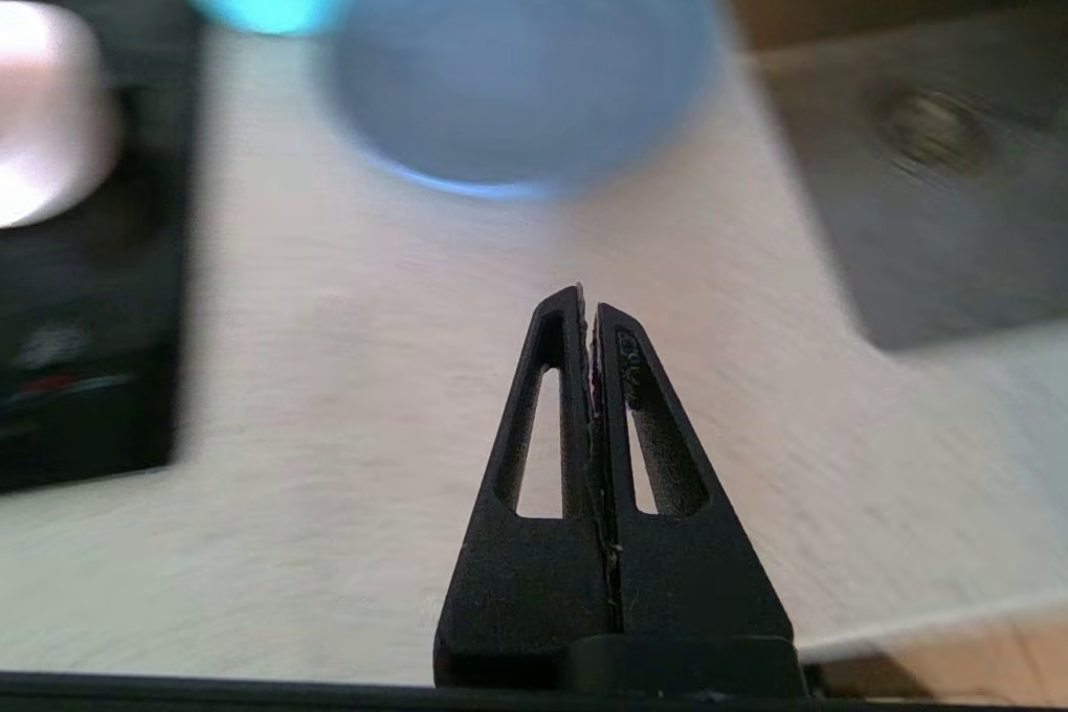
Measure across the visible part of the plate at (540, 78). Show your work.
True size: about 20.1 cm
Opposite edges: (327, 78), (712, 78)
Size in the image = 712 - 327 = 385 px
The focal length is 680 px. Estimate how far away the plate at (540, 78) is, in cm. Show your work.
Distance = focal length * true size / size in the image = 680 * 20.1 / 385 = 35.5 cm
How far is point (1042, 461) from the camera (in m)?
0.261
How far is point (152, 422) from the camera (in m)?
0.290
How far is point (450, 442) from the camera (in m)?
0.280
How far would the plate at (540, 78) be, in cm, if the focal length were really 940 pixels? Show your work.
Distance = focal length * true size / size in the image = 940 * 20.1 / 385 = 49.1 cm
